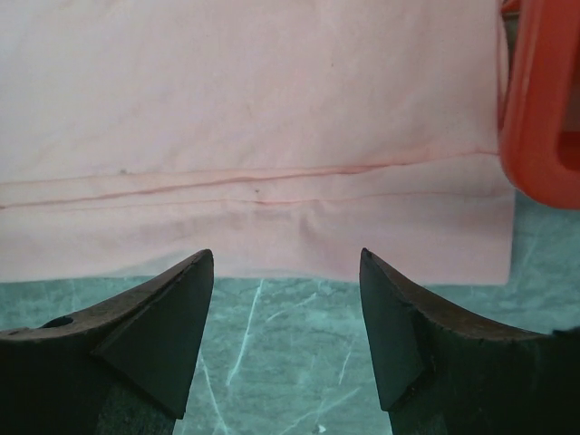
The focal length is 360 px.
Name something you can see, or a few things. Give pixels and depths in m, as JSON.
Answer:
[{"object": "hem", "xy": [254, 181], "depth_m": 0.228}]

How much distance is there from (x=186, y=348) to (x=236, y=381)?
0.631 ft

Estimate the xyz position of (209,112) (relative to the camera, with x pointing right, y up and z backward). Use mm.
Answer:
(-54, 64, -220)

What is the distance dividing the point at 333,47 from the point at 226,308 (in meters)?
0.19

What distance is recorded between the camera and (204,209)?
0.24 m

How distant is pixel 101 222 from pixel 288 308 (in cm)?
15.5

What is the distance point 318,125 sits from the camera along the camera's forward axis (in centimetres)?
20.7

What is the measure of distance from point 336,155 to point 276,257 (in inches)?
3.15

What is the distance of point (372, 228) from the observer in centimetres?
21.9

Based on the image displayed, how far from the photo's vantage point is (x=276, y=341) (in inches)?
10.34

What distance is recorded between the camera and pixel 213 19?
0.20 m

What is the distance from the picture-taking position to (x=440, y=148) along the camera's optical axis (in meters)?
0.20

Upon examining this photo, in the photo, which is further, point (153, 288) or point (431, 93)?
point (431, 93)

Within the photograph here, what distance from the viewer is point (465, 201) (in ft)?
0.66

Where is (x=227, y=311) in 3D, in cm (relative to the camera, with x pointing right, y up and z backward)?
(-5.2, -7.1, -26.5)

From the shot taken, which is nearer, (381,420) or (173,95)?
(173,95)

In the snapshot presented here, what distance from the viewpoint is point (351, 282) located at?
233 millimetres

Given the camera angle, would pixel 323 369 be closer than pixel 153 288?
No
